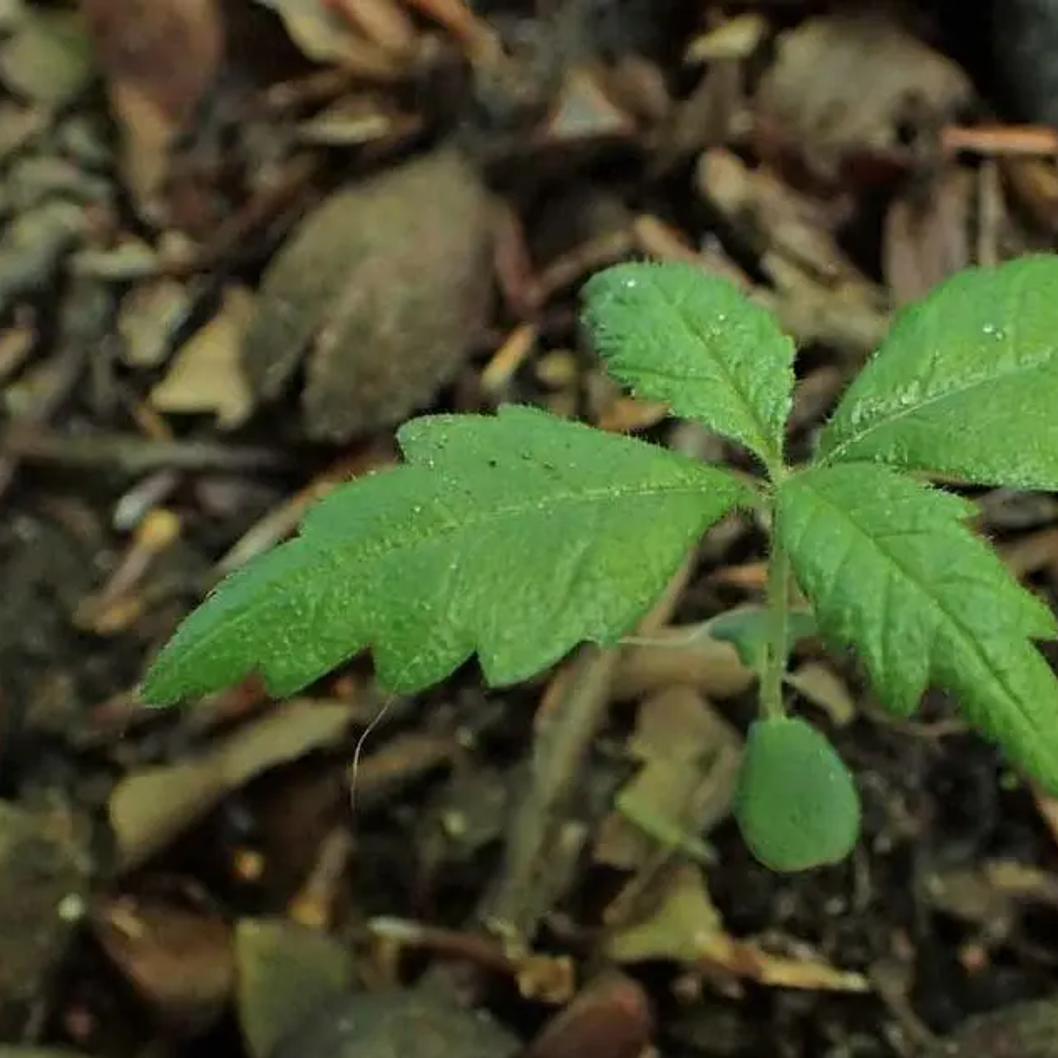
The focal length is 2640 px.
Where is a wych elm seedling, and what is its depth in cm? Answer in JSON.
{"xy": [837, 521], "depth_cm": 13.9}
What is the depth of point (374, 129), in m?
0.21
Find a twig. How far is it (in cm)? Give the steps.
Location: (556, 780)
Endpoints: (498, 934), (683, 568)
Size in pixels = √((683 − 498)² + (934 − 568)²) = 410 px
Physical size ≈ 2.8 cm
Distance = focal length × physical size / size in pixels = 2640 × 2.8 / 410 = 18.0 cm
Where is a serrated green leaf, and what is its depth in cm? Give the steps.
Location: (456, 561)
Endpoints: (153, 663), (734, 479)
Size in pixels = √((734 − 153)² + (663 − 479)²) = 609 px
Physical size ≈ 3.2 cm
Distance = focal length × physical size / size in pixels = 2640 × 3.2 / 609 = 13.9 cm
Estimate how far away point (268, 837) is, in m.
0.19
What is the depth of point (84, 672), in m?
0.20
